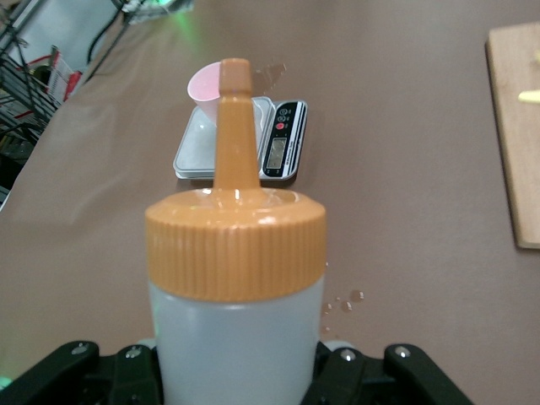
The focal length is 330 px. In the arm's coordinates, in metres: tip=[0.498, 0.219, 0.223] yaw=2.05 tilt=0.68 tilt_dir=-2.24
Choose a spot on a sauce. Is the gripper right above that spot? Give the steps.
Sauce: at (237, 278)
Where the gripper would land: (250, 322)
Gap right in the image ≈ 0.028 m (as if seen from straight overhead; perspective puts the point's pixel left of the landing spot)
Gap up in the image ≈ -0.001 m
Image right, in the arm's axes = (cos(yaw), sin(yaw)) = (cos(2.05), sin(2.05)) = (-0.461, 0.887)
Image up, in the arm's axes = (-sin(yaw), cos(yaw)) = (-0.887, -0.461)
Move = gap right × image right + gap up × image up = 0.028 × (-0.461, 0.887) + (-0.001) × (-0.887, -0.461) = (-0.012, 0.025) m
New position = tip + move = (0.498, 0.219) + (-0.012, 0.025) = (0.486, 0.244) m
Length of the move = √((-0.012)² + 0.025²) = 0.028 m
Lined up (within 0.02 m)? 0.028 ≥ 0.02, so no
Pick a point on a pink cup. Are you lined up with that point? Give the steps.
Pink cup: at (204, 85)
Where the gripper would land: (250, 322)
Gap right in the image ≈ -0.119 m
Gap up in the image ≈ 0.335 m
Image right, in the arm's axes = (cos(yaw), sin(yaw)) = (cos(2.05), sin(2.05)) = (-0.461, 0.887)
Image up, in the arm's axes = (-sin(yaw), cos(yaw)) = (-0.887, -0.461)
Move = gap right × image right + gap up × image up = -0.119 × (-0.461, 0.887) + 0.335 × (-0.887, -0.461) = (-0.242, -0.260) m
New position = tip + move = (0.498, 0.219) + (-0.242, -0.260) = (0.256, -0.041) m
Length of the move = √((-0.242)² + (-0.260)²) = 0.355 m
Lined up (within 0.02 m)? 0.355 ≥ 0.02, so no
